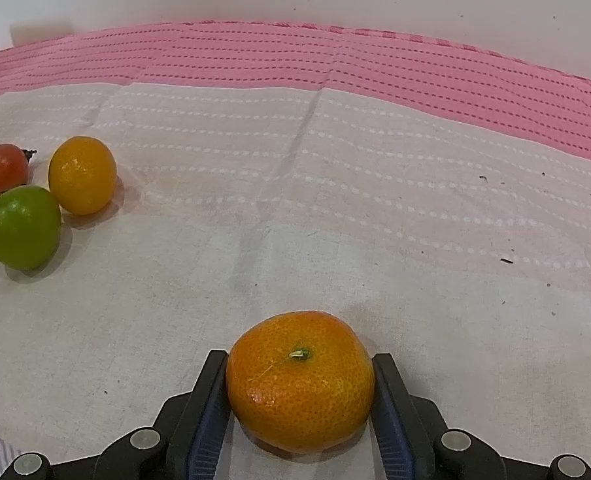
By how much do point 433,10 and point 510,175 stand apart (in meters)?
0.221

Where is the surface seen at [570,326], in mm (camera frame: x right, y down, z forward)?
(113, 34, 135)

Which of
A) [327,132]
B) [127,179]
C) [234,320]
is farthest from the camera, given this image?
[327,132]

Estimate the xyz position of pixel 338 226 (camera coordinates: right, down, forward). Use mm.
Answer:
(18, -6, 170)

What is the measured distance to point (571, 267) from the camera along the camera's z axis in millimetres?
156

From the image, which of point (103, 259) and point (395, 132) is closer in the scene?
point (103, 259)

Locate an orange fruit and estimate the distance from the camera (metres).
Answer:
[81, 174], 0.158 metres

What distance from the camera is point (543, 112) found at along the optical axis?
262mm

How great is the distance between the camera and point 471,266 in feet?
0.514

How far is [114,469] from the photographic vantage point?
0.064 meters

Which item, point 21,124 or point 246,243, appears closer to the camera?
point 246,243

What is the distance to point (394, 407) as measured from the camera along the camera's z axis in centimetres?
8.8

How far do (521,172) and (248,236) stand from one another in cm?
15.8

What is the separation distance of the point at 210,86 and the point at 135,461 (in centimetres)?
25.0

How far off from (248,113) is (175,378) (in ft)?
0.543

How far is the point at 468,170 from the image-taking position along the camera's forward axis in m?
0.201

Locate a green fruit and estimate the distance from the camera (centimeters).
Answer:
[23,228], 13.8 centimeters

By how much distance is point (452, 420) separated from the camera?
0.113 metres

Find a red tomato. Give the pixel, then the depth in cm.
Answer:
(2, 168), 17.5 cm

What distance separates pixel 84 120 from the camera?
0.240m
